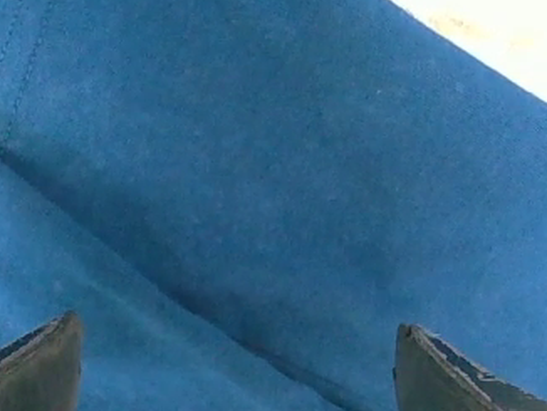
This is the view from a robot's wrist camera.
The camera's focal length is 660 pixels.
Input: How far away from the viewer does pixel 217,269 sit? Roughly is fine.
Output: 182 mm
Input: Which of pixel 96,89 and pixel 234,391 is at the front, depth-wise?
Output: pixel 96,89
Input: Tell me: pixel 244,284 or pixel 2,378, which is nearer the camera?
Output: pixel 2,378
